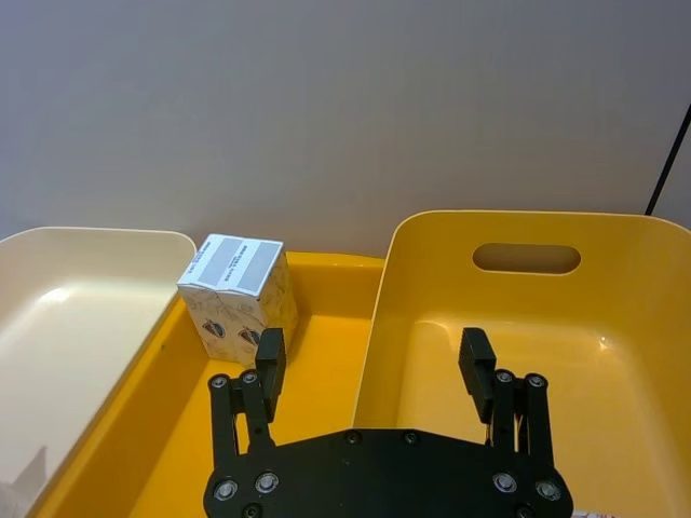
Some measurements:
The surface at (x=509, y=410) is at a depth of 0.136 metres.
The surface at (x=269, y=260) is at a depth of 0.326 metres.
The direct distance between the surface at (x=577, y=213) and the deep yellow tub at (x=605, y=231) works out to 0.026 metres.
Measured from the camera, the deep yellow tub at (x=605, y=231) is 0.309 metres away.
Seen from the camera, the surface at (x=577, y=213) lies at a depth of 0.306 metres.
